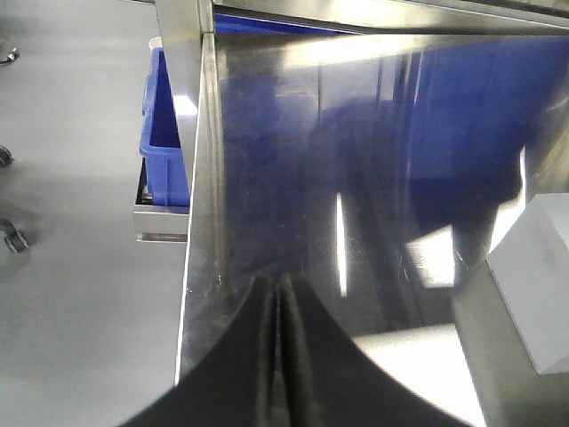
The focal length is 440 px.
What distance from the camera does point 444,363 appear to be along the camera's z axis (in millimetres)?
288

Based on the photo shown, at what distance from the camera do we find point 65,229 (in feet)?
4.01

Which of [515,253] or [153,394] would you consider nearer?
[515,253]

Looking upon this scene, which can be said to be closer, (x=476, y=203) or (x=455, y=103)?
(x=476, y=203)

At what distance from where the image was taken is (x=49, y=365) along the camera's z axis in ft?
3.27

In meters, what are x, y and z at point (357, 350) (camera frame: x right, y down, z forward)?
(0.015, 0.028, 0.080)

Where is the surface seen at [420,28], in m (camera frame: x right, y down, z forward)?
(0.184, -0.211, 0.563)

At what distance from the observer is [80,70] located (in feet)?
5.50

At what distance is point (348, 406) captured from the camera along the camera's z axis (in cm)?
6.2

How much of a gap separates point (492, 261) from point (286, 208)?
0.528ft

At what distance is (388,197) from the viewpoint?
1.252 feet

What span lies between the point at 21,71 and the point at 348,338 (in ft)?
6.25

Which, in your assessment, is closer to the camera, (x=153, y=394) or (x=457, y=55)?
(x=457, y=55)

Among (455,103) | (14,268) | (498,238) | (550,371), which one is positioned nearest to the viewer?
(550,371)

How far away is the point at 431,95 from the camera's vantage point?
482 mm

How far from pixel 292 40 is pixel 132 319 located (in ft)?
2.67

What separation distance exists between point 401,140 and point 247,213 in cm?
17.6

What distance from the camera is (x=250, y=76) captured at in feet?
1.61

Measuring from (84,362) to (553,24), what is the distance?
3.577 feet

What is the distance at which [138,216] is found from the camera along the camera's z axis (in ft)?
3.65

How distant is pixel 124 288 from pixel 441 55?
36.37 inches

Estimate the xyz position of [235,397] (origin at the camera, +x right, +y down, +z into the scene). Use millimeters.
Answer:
(-6, 30, 66)

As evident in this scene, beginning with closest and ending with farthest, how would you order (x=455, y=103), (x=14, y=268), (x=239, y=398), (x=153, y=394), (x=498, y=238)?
(x=239, y=398) → (x=498, y=238) → (x=455, y=103) → (x=153, y=394) → (x=14, y=268)
